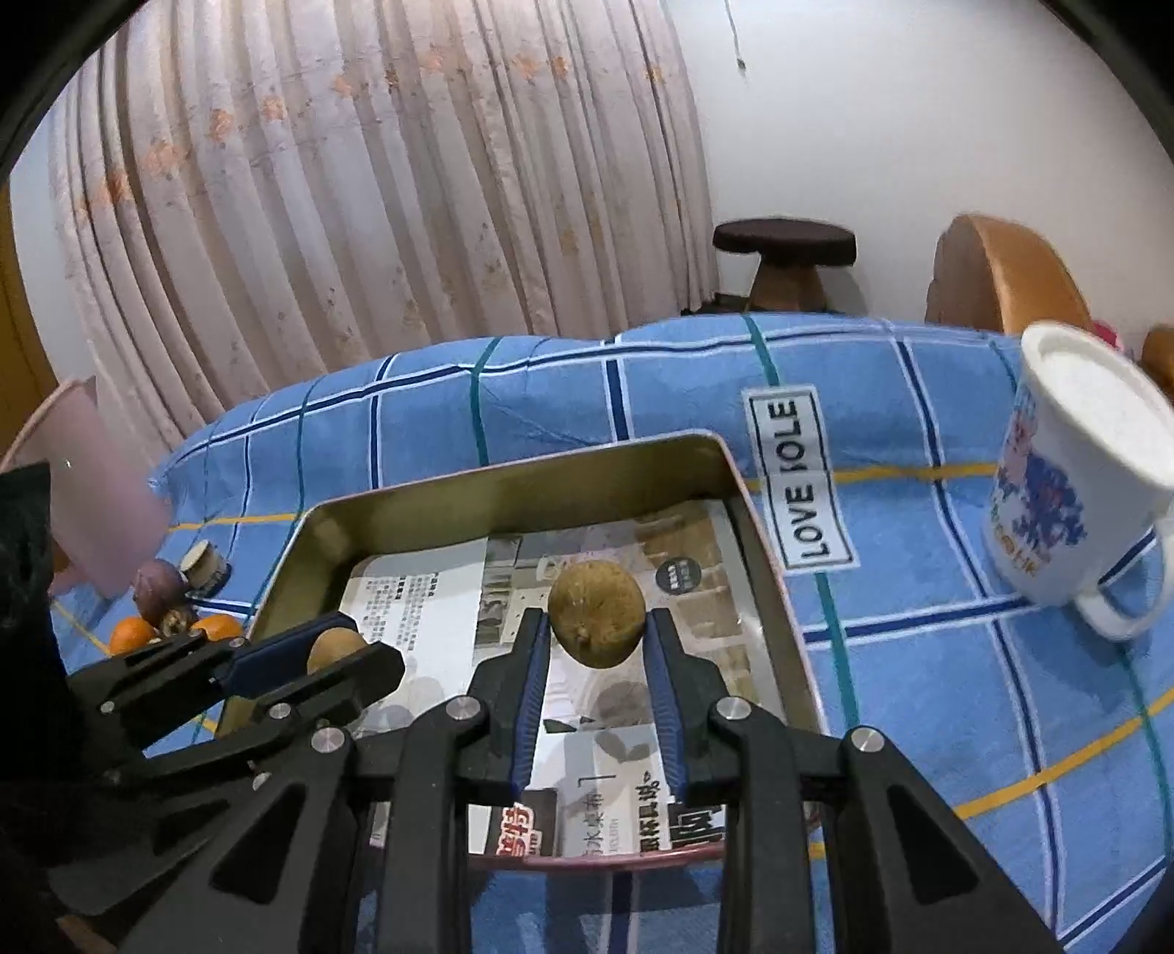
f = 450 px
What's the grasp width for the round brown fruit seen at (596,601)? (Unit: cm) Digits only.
2.5

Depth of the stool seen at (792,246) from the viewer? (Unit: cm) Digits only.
137.3

